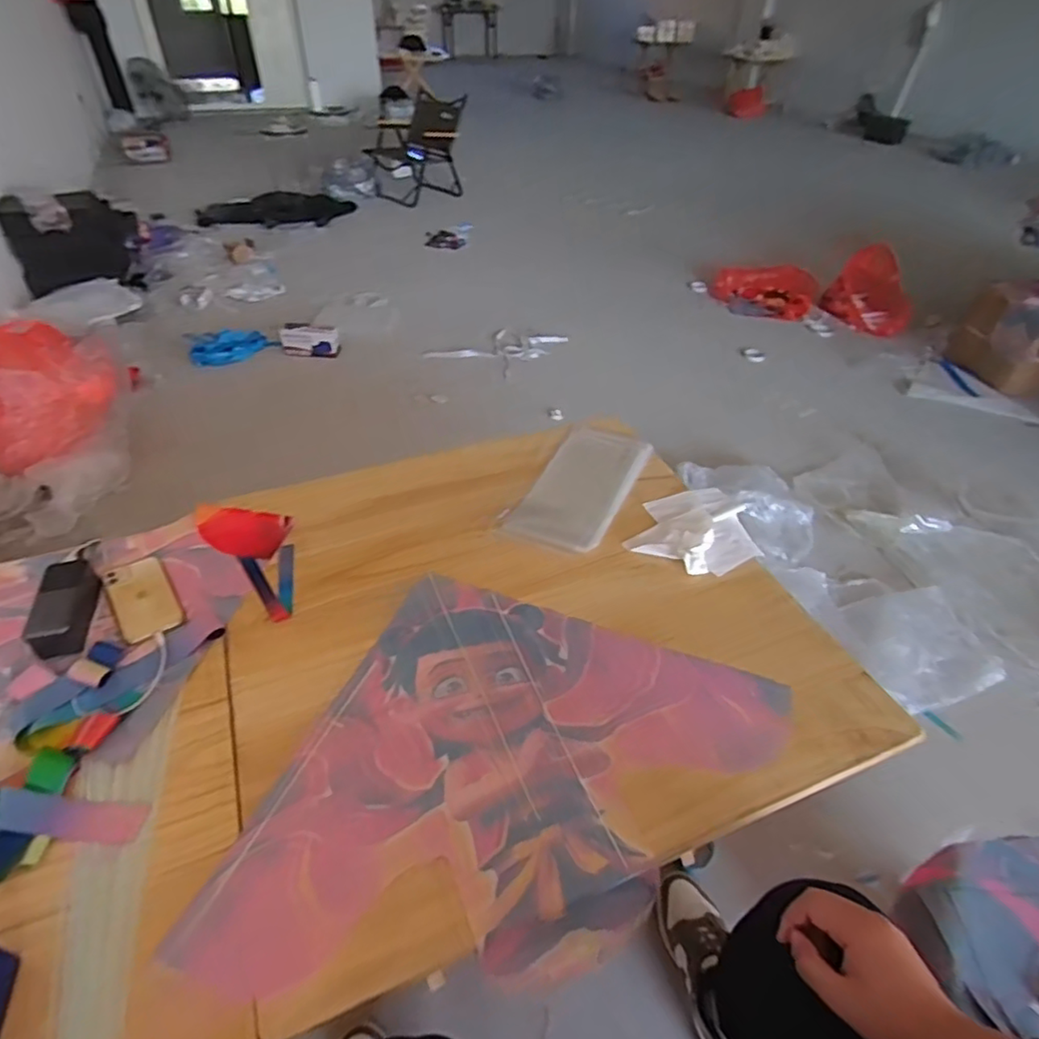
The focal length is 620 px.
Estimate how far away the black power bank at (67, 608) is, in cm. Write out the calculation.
Opposite edges: (80, 556), (46, 660)
Physical size across the view ≈ 14.9 cm
Apparent size = √((80 − 46)² + (660 − 556)²) = 109 px
Depth = focal length × physical size ÷ apparent size = 620 × 14.9 ÷ 109 = 84.8 cm
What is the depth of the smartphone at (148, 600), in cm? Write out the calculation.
Opposite edges: (125, 564), (155, 637)
Physical size across the view ≈ 11.2 cm
Apparent size = √((155 − 125)² + (637 − 564)²) = 79 px
Depth = focal length × physical size ÷ apparent size = 620 × 11.2 ÷ 79 = 87.9 cm
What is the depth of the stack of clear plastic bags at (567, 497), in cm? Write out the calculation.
Opposite edges: (608, 431), (541, 544)
Physical size across the view ≈ 23.4 cm
Apparent size = √((608 − 541)² + (544 − 431)²) = 131 px
Depth = focal length × physical size ÷ apparent size = 620 × 23.4 ÷ 131 = 110.7 cm
